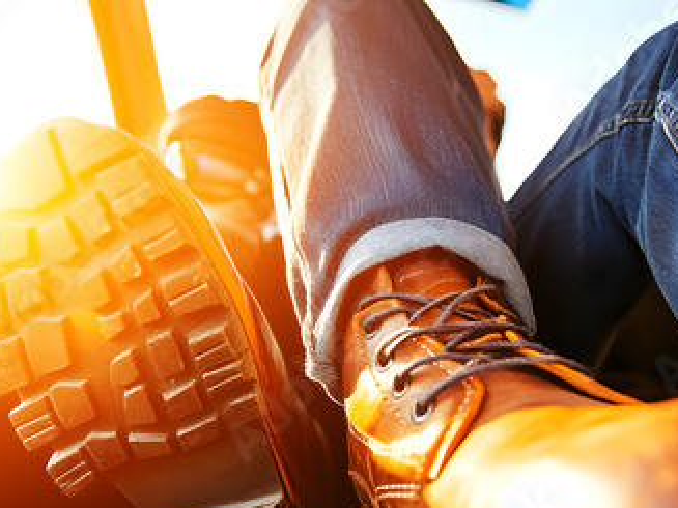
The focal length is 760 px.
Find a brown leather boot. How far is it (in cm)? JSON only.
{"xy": [148, 370], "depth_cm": 39.2}
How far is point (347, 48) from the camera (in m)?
0.434
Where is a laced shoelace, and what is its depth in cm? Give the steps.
Pixel: (457, 341)
Edge pixels: (363, 330), (591, 374)
Size in the image = sqrt((591 - 363)^2 + (374 - 330)^2) = 232 px
Physical size ≈ 10.6 cm
Distance = focal length * physical size / size in the image = 760 * 10.6 / 232 = 34.7 cm
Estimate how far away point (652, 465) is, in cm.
20.7
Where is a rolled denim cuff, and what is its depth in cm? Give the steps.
Pixel: (399, 247)
Edge pixels: (305, 334), (500, 239)
Size in the image = sqrt((500 - 305)^2 + (334 - 239)^2) = 217 px
Physical size ≈ 11.2 cm
Distance = focal length * physical size / size in the image = 760 * 11.2 / 217 = 39.2 cm
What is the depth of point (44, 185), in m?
0.413
